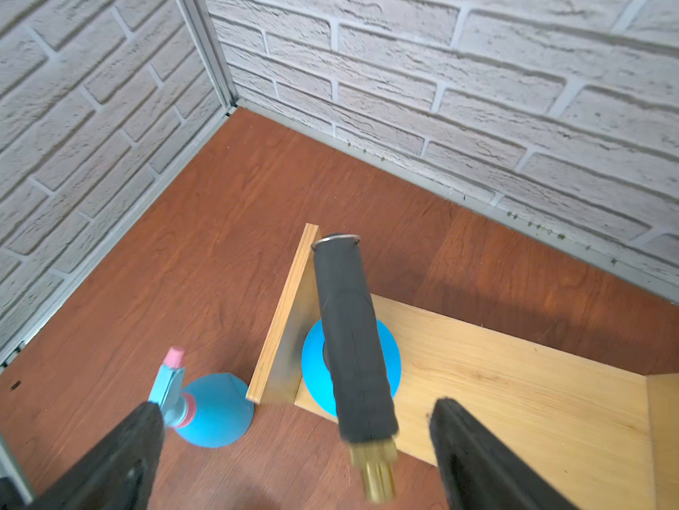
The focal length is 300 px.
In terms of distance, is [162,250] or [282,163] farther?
[282,163]

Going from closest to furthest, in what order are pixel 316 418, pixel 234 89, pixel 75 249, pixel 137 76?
pixel 316 418, pixel 137 76, pixel 75 249, pixel 234 89

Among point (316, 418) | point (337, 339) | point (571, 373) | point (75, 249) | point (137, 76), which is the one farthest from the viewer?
point (75, 249)

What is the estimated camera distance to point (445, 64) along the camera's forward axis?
393mm

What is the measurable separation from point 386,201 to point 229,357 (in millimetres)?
364

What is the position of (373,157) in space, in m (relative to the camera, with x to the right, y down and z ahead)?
(0.062, -0.177, 0.594)

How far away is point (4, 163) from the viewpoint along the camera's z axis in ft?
1.265

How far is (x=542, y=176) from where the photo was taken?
458 millimetres

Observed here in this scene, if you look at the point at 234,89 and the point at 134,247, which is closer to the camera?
the point at 134,247

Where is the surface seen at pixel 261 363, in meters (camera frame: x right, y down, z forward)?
(-0.065, 0.082, 0.240)

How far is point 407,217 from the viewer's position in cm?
54.1

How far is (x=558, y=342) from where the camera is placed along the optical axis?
0.453 meters

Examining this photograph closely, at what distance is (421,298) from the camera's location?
48.4 centimetres

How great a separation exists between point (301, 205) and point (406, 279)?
0.225 m

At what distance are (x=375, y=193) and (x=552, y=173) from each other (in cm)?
25.1

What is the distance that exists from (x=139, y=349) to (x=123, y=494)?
1.600 ft

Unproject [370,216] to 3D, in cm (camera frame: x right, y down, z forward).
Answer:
(5.1, -6.4, 54.6)

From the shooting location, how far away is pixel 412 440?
1.135ft

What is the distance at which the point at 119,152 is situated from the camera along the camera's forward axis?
533 millimetres

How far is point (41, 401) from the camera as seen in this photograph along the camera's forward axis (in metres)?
0.433

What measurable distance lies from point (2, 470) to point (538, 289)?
32.95 inches

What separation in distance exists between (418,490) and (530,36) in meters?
0.492

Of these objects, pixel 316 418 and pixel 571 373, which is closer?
pixel 571 373
